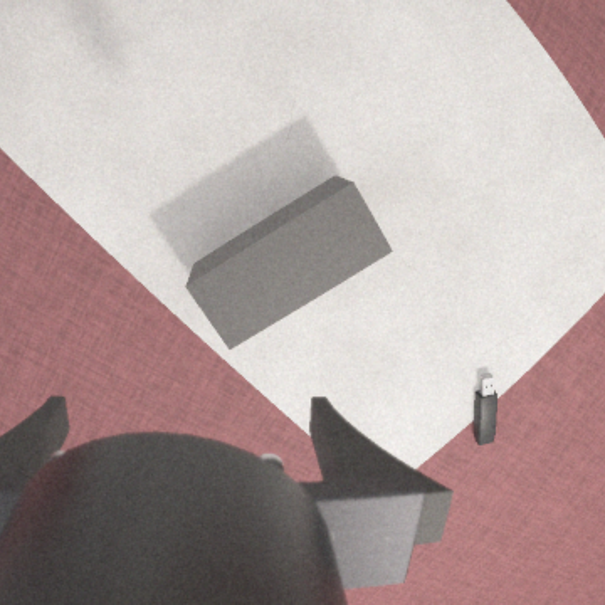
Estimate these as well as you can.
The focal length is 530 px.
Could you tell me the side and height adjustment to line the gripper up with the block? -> Approximately 3.8cm right and 1.8cm up.
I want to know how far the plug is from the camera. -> It's roughly 30.5cm from the lens.
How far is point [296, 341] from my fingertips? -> 16.8cm in a straight line.
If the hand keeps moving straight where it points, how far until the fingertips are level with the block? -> Approx. 10.8cm.
